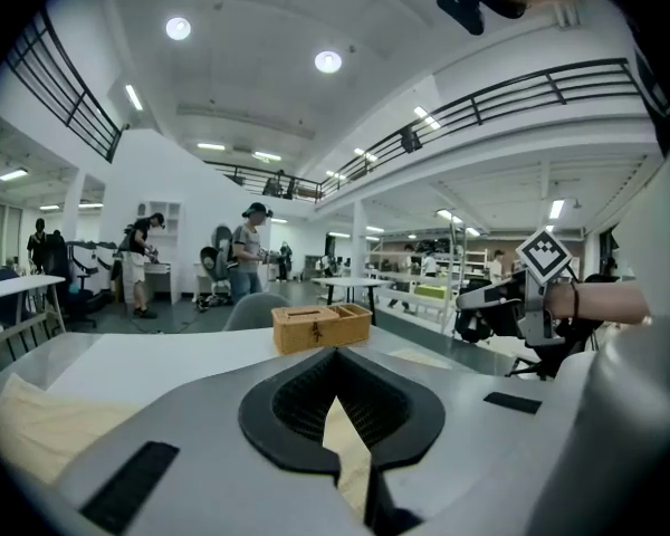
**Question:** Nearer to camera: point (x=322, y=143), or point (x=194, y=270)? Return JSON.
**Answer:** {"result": "point (x=194, y=270)"}

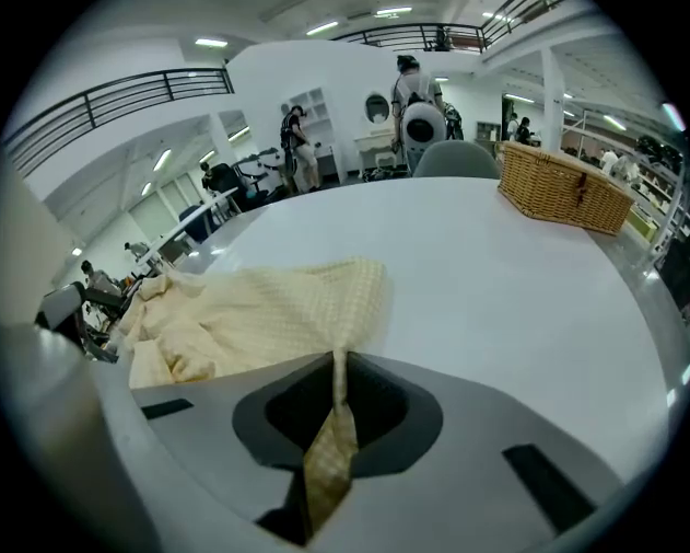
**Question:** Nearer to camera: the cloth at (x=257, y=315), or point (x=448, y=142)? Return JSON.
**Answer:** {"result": "cloth at (x=257, y=315)"}

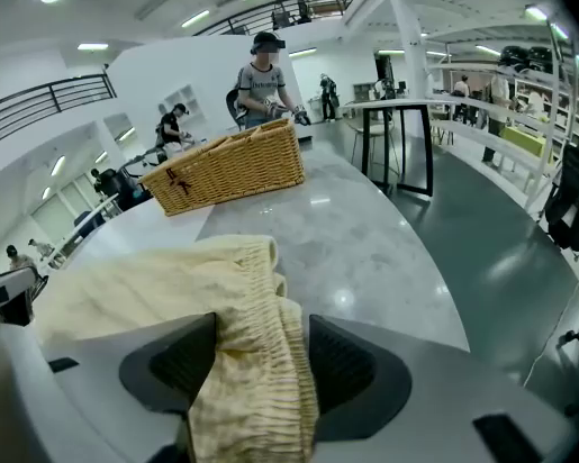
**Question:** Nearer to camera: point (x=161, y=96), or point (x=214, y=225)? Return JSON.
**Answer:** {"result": "point (x=214, y=225)"}

